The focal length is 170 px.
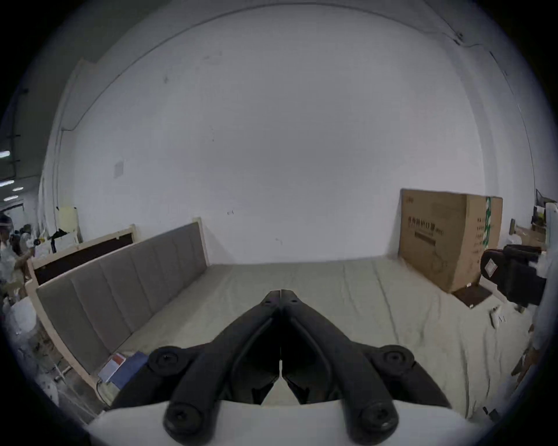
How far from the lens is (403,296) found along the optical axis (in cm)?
59.4

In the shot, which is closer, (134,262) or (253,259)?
(134,262)

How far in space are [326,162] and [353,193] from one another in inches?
10.85

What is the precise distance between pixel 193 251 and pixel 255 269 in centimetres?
45.1

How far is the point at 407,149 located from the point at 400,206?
0.442 metres

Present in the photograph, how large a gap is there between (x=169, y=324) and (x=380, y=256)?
54.08 inches

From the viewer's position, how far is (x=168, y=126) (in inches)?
41.76

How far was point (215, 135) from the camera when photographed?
1.050 meters

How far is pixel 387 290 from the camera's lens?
66.9 cm

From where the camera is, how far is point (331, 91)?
893 mm

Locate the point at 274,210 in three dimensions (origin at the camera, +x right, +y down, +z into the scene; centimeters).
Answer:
(-3.5, -9.4, 111.5)

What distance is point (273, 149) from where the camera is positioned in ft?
3.394

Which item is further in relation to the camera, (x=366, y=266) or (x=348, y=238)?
(x=348, y=238)

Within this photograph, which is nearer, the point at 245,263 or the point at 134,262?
the point at 134,262

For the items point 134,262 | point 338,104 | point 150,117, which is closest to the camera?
point 134,262

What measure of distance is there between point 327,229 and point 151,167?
1.582 metres

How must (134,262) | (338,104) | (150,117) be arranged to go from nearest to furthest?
(134,262), (338,104), (150,117)

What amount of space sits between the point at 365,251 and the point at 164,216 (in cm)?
165.8

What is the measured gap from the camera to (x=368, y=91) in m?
0.851

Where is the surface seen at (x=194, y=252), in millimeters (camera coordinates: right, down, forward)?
(-587, 199, 1046)

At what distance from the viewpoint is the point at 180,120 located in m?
1.044

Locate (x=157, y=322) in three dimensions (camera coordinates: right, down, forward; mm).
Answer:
(-556, 452, 529)

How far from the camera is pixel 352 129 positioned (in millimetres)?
943
